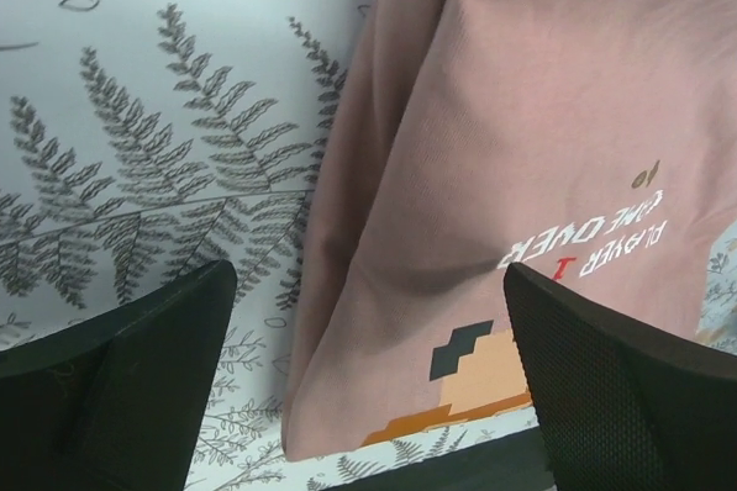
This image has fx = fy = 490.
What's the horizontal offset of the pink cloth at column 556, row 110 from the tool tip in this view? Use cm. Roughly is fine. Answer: 5 right
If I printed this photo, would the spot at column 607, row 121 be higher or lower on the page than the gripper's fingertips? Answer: higher
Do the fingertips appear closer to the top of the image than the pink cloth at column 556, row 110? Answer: no
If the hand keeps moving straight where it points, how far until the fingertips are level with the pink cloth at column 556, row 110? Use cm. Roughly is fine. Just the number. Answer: 2
